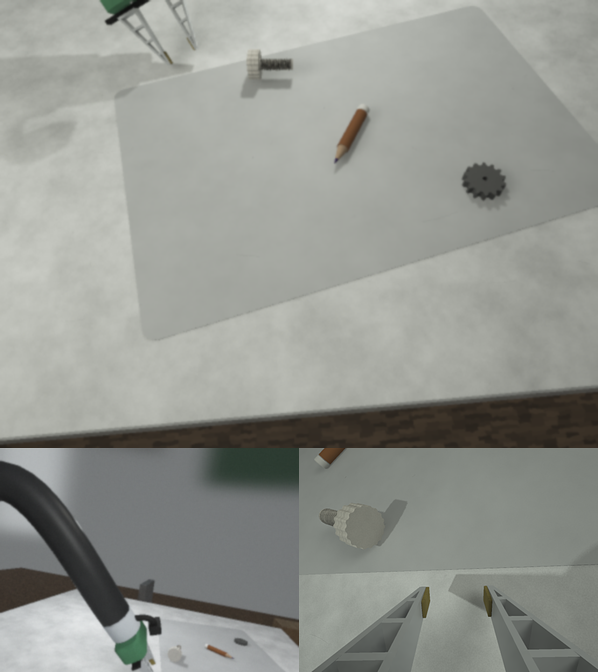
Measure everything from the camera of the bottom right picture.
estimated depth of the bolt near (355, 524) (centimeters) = 14
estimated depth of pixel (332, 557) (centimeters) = 19
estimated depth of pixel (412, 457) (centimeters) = 19
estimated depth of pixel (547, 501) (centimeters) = 12
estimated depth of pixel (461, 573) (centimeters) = 13
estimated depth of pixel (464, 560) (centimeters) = 13
